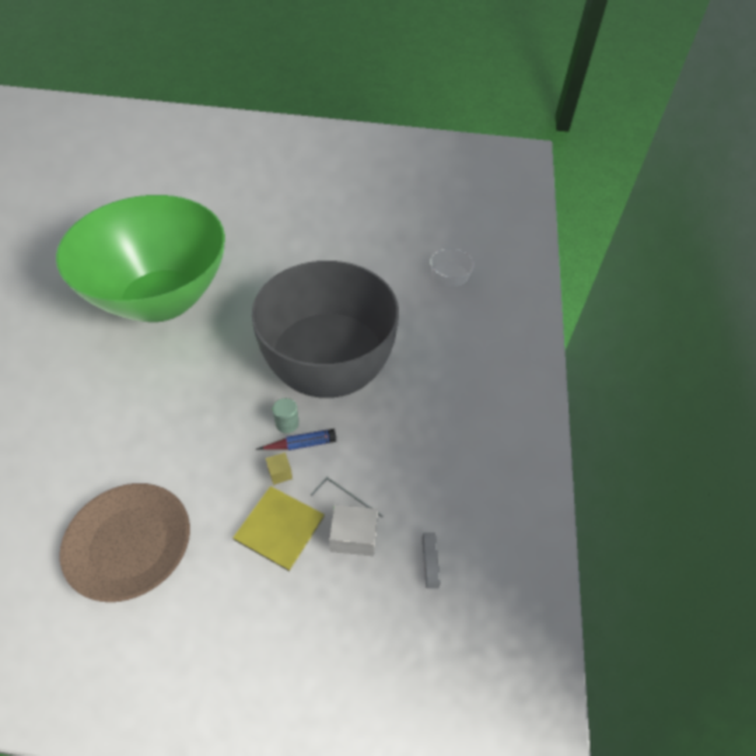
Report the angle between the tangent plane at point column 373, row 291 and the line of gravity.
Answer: ~5°
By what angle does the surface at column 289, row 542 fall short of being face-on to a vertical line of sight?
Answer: ~0°
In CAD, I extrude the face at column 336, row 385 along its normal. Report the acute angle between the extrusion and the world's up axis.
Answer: ~79°
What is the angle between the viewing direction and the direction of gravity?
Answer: ~38°
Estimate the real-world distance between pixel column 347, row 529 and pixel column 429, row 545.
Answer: ~8.9 cm
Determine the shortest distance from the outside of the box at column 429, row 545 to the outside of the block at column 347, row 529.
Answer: ~5.0 cm
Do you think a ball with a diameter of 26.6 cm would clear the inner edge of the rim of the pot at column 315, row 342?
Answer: No
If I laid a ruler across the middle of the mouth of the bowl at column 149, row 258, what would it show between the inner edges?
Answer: ~21.0 cm
